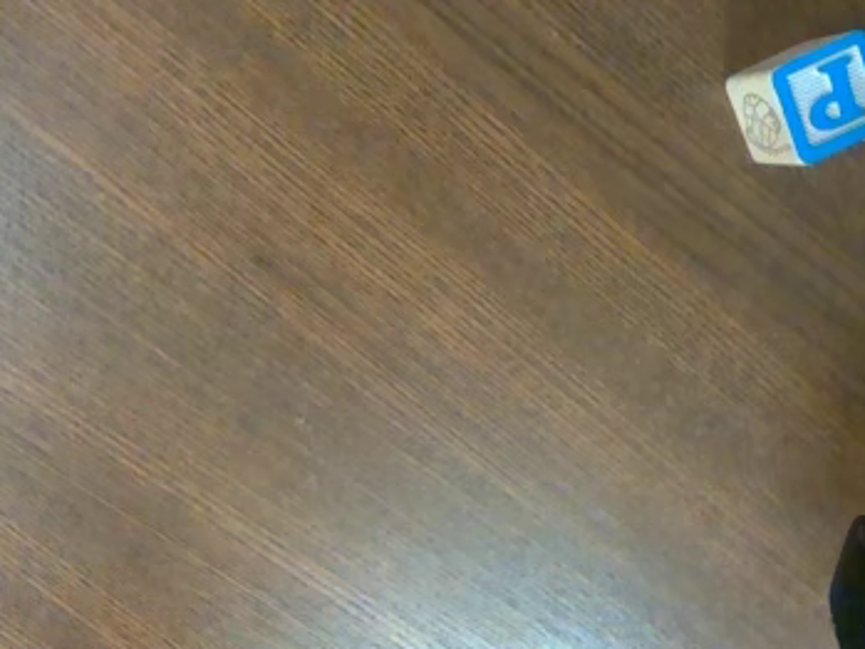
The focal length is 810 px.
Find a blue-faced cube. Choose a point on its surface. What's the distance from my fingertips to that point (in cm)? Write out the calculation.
Where the fingertips would meet: pixel (378, 582), depth ≈ 9.5 cm
Blue-faced cube: pixel (809, 100), depth ≈ 22.9 cm
Forward = object depth - fingertip depth = 22.9 - 9.5 = 13.4 cm
Right of the fingertips ≈ 12.2 cm
Down from the fingertips ≈ -9.0 cm
Distance = sqrt(forward^2 + right^2 + down^2) = sqrt(13.4^2 + 12.2^2 + (-9.0)^2) = 20.2 cm
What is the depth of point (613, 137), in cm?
26.1
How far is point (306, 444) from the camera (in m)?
0.277
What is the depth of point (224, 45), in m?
0.252
